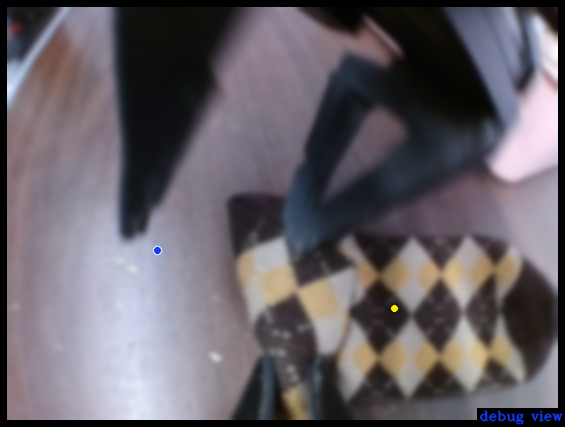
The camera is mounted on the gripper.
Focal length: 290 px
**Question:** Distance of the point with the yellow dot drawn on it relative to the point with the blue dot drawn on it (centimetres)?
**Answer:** 10.4 cm

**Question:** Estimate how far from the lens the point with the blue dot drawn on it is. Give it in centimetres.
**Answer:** 11.6 cm

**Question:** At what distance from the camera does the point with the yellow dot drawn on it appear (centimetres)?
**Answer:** 11.3 cm

